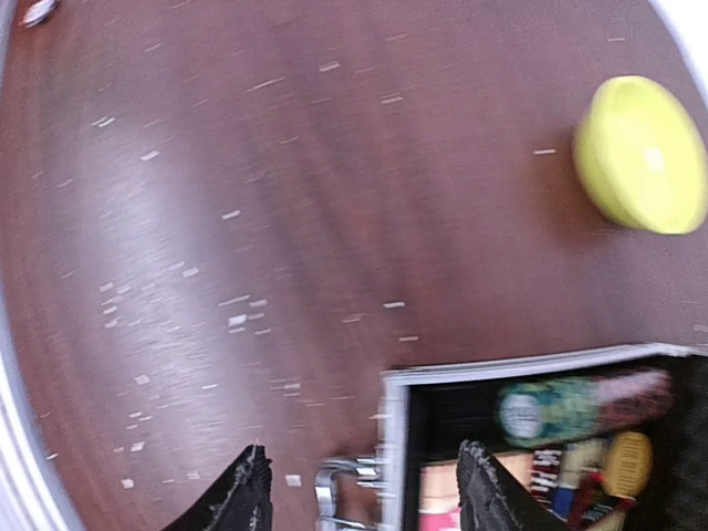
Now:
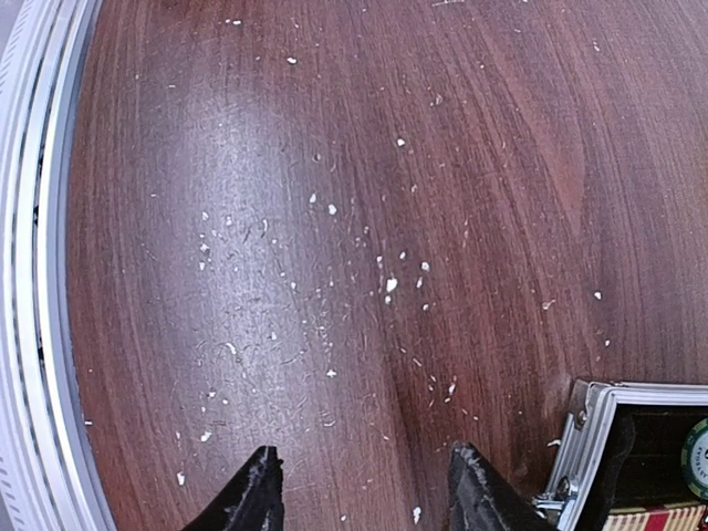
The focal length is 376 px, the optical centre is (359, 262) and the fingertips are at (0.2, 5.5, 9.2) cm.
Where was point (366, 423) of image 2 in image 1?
[242, 418]
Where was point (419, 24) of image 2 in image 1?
[241, 111]
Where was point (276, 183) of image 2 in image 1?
[151, 257]
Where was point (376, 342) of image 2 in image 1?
[237, 359]
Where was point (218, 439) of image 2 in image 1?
[148, 447]
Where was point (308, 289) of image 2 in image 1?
[187, 329]
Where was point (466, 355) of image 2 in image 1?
[299, 361]
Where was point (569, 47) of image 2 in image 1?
[368, 104]
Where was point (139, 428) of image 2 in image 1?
[91, 451]
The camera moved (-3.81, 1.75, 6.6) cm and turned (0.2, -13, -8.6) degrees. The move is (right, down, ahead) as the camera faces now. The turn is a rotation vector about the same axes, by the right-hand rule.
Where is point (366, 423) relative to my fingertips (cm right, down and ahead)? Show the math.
In image 1: (242, 418)
Lens distortion: too large to triangulate
Depth by eye ≈ 14.7 cm
Right of the camera ≈ 0.3 cm
Down from the camera ≈ 6.7 cm
From the fingertips = (right, down, depth) - fingertips = (0.3, 6.7, 14.7) - (0.2, 5.5, 9.2) = (0.1, 1.2, 5.5) cm
If I closed now, would that point be between the fingertips? no
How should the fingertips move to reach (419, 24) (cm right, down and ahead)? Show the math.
In image 1: (241, 111)
Lens distortion: too large to triangulate
Depth by eye ≈ 16.2 cm
Right of the camera ≈ 3.0 cm
Down from the camera ≈ -12.0 cm
From the fingertips = (right, down, depth) - fingertips = (3.0, -12.0, 16.2) - (0.2, 5.5, 9.2) = (2.8, -17.5, 7.0) cm
If I closed now, would that point be between the fingertips? no
